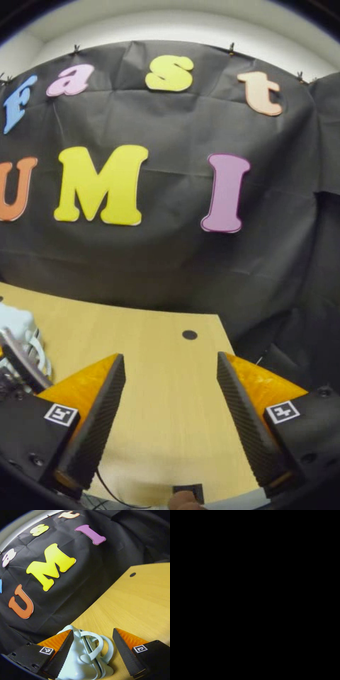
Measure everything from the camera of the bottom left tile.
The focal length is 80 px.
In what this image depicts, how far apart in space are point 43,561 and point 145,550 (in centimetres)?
85.7

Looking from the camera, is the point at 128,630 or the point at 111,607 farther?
the point at 111,607

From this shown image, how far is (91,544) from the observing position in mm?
520

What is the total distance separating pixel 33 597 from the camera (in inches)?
22.33

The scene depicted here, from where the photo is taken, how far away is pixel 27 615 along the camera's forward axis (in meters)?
0.583

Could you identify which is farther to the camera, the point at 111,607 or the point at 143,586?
the point at 111,607

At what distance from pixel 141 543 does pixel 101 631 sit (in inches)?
32.15

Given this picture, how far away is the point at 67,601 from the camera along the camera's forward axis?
0.594m

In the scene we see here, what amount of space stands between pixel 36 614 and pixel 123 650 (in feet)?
2.334

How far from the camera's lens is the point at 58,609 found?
1.968 feet

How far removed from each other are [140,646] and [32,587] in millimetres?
710

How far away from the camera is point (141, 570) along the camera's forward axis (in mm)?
432

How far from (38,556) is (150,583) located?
0.792 meters

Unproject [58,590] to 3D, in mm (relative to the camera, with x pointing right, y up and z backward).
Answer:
(-199, 36, -570)

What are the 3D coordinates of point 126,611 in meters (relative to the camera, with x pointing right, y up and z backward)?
(0.176, -0.081, -0.304)

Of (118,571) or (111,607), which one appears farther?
(118,571)

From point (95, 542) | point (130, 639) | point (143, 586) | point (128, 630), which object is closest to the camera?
point (130, 639)

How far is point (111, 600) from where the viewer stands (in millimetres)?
461

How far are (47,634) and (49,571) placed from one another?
2.077 feet

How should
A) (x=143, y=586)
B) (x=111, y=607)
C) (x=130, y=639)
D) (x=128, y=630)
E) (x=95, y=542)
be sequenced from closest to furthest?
(x=130, y=639) < (x=128, y=630) < (x=143, y=586) < (x=111, y=607) < (x=95, y=542)

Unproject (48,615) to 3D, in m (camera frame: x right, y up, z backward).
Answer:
(-0.301, -0.190, -0.601)

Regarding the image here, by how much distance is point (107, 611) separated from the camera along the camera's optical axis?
41.1 cm

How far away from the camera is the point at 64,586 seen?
0.568 metres
